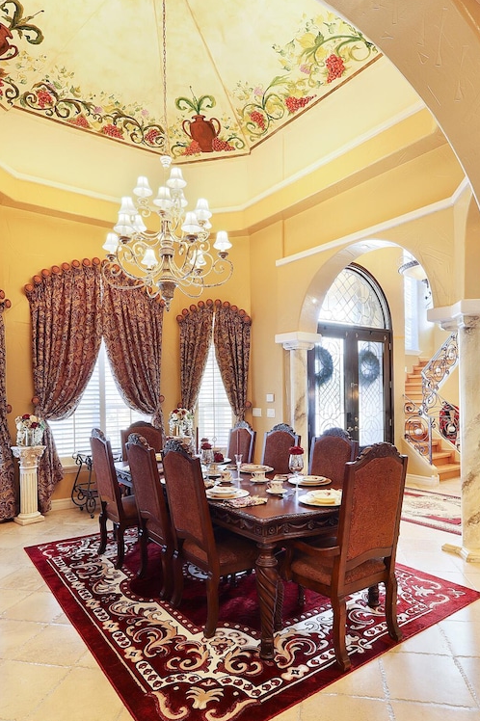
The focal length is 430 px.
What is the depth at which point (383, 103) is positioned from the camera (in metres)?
4.53

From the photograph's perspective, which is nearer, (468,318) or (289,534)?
(289,534)

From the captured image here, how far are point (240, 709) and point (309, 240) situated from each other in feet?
16.2

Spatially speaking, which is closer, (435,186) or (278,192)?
(435,186)

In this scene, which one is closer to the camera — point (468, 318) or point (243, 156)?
point (468, 318)

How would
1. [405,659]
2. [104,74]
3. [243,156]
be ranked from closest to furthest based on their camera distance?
1. [405,659]
2. [104,74]
3. [243,156]

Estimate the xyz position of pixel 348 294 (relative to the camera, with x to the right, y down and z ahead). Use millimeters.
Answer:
(1869, -1109, 7571)

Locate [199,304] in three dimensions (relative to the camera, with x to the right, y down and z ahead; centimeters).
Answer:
(-59, -79, 639)

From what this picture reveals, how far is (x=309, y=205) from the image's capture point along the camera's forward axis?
18.2ft

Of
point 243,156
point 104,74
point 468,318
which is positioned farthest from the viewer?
point 243,156

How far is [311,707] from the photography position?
186 centimetres

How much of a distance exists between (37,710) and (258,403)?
474 centimetres

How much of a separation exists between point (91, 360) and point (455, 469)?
6.08 m

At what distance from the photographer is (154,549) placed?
4005mm

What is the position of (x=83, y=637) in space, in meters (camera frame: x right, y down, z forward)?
(-0.94, 1.67, 2.49)

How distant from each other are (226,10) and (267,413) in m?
4.60

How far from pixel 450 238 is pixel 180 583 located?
369 cm

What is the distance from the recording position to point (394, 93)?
442 centimetres

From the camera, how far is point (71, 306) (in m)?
5.61

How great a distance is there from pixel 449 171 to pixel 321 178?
148cm

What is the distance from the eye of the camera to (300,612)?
9.03ft

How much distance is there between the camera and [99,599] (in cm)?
298

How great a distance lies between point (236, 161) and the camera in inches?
248
